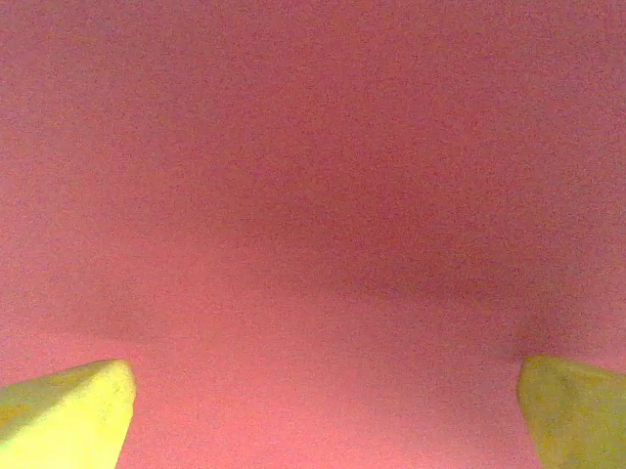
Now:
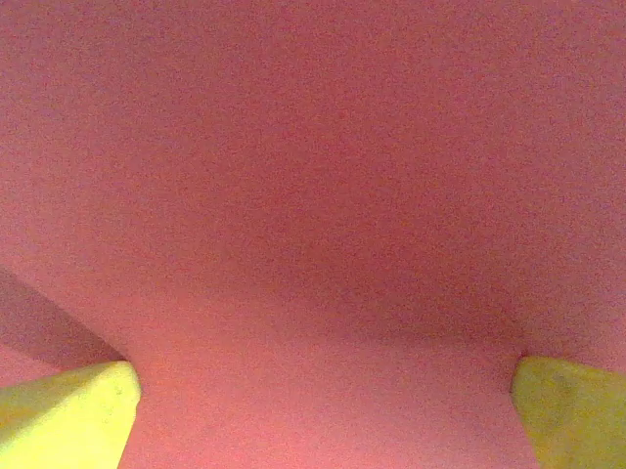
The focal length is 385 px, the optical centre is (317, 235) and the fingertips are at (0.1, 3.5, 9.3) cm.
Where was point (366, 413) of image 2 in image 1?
[365, 384]
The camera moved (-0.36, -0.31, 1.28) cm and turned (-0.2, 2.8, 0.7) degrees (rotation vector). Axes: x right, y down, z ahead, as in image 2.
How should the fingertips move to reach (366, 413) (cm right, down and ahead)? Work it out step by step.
Match in image 1: (365, 384)
Lens distortion: small
Without the rotation = (365, 384) rotated by (0.2, -2.8, -0.7) degrees = (348, 381)
Shift in y = 381 - 413 = -32 px
Pixels from centre = 381 - 235 = 146 px
Depth = (focal length * move down - pixels from centre * move ahead) / shift = (385 * (-0.31) - 146 * 1.28) / (-32) = (-119.35 - 186.88) / (-32) = -306.23 / (-32) = 9.6 cm
Right of the camera = (x - centre x) * depth / focal length = (366 - 317) * 9.6 / 385 = 1.2 cm
Down from the camera = (y - centre y) * depth / focal length = (413 - 235) * 9.6 / 385 = 4.4 cm
Offset = (right, down, depth) - fingertips = (1.2, 4.4, 9.6) - (0.1, 3.5, 9.3) = (1.1, 0.9, 0.3) cm
Would the fingertips close on that exact spot? yes
